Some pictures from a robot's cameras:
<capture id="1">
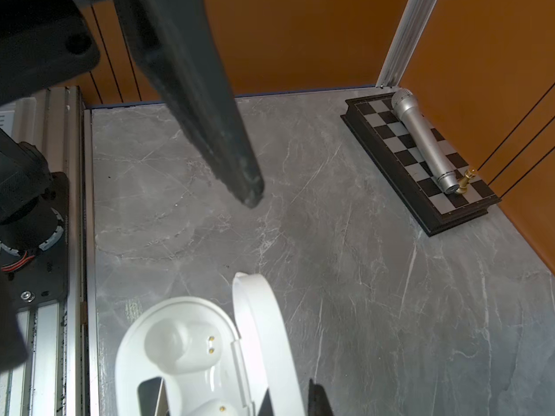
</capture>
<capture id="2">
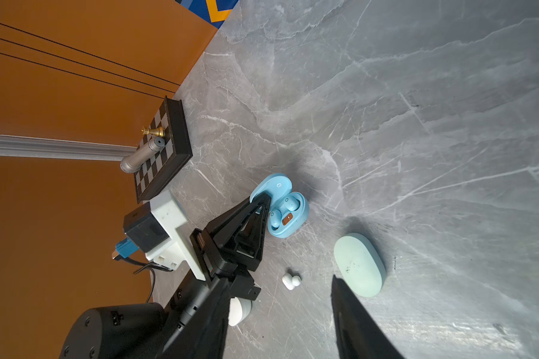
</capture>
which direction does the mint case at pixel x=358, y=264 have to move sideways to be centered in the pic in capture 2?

Left

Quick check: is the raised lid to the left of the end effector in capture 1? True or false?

True

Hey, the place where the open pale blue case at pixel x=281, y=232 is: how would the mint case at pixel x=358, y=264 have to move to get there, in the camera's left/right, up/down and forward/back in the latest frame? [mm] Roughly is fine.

Left by 80 mm, up by 23 mm, forward by 30 mm

